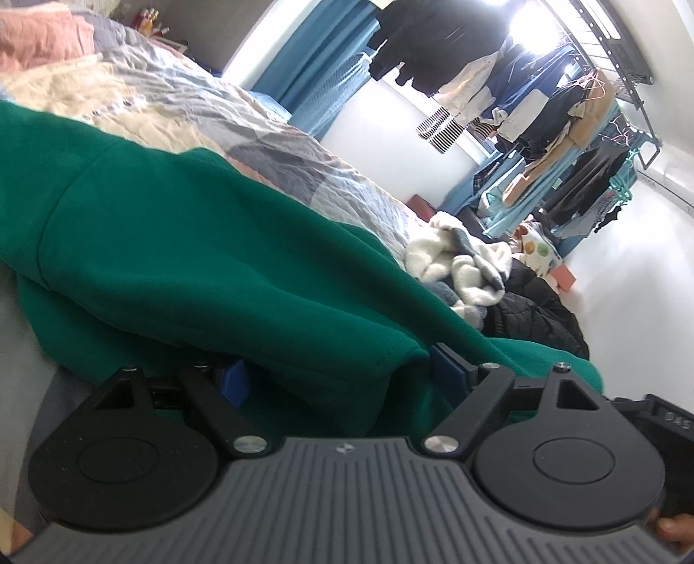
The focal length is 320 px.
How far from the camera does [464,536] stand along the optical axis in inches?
1.43

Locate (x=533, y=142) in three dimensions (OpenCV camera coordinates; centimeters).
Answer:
(90.0, -64.0, 130.9)

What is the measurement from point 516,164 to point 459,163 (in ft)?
2.785

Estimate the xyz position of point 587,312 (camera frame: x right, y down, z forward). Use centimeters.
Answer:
(167.6, 27.0, 183.7)

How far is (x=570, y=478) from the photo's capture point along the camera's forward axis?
42 mm

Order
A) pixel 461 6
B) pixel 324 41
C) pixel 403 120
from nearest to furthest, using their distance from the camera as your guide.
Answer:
pixel 461 6 < pixel 324 41 < pixel 403 120

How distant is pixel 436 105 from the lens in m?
2.019

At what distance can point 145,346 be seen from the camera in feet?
0.386

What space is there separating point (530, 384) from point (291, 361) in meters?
0.082

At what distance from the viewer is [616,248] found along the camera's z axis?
1.812 m

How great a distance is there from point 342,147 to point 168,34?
1479 mm

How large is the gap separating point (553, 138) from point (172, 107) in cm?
164.3

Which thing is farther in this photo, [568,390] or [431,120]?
[431,120]

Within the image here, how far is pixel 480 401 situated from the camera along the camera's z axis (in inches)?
3.05

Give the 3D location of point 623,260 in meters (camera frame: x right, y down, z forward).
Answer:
(1.966, -0.097, 1.721)

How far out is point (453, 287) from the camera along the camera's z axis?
2.141 feet

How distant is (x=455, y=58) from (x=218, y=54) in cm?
103.3

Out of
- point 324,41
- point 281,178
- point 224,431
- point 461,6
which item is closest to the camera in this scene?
point 224,431

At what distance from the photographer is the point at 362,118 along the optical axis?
2131mm

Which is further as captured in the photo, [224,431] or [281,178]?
[281,178]

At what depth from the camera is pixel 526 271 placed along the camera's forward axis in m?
0.926

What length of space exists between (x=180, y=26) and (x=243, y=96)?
810 millimetres

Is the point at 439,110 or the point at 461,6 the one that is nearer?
the point at 461,6
